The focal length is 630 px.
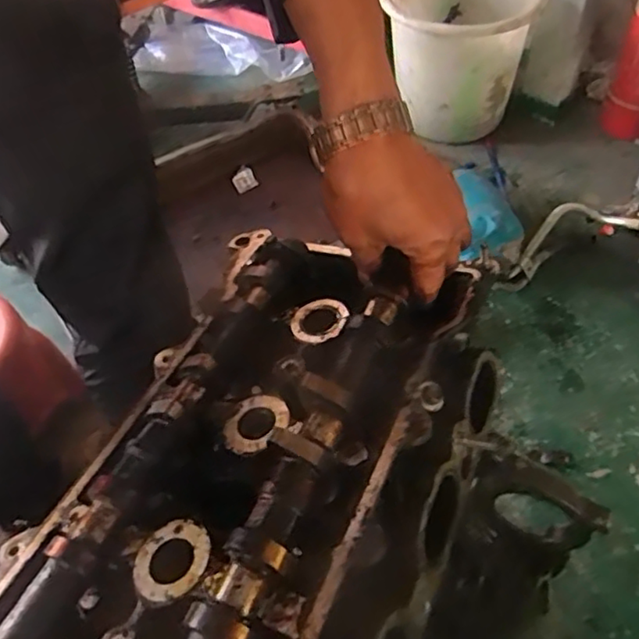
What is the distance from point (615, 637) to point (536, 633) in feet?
0.302

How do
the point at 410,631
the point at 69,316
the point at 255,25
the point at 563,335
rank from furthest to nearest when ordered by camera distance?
the point at 255,25, the point at 563,335, the point at 69,316, the point at 410,631

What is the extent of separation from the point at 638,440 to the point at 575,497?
0.456 m

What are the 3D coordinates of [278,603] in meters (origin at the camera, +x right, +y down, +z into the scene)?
(-0.019, 0.132, 0.312)

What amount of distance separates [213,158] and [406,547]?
97.3 centimetres

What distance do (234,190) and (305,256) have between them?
87.9 cm

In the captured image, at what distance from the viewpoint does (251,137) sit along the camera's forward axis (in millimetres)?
1200

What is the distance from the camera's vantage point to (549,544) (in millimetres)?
633

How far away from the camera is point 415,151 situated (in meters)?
0.363

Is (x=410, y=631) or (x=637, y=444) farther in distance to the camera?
(x=637, y=444)

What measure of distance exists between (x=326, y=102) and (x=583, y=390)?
0.807m

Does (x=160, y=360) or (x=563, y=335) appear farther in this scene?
(x=563, y=335)

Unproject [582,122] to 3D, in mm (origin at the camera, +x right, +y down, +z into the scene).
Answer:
(640, -484, 1457)

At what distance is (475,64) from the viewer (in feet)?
4.009

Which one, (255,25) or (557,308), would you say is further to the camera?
(255,25)

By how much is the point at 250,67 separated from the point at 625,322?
109.9 centimetres

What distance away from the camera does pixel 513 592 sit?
64.8 centimetres

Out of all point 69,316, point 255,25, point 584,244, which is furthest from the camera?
point 255,25

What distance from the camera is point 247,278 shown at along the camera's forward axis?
0.471m

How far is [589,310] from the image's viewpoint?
3.578 feet

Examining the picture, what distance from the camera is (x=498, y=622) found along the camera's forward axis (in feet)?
2.115

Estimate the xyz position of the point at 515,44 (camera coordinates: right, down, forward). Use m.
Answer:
(0.402, -0.564, 1.214)

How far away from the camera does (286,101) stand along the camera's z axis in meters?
1.404
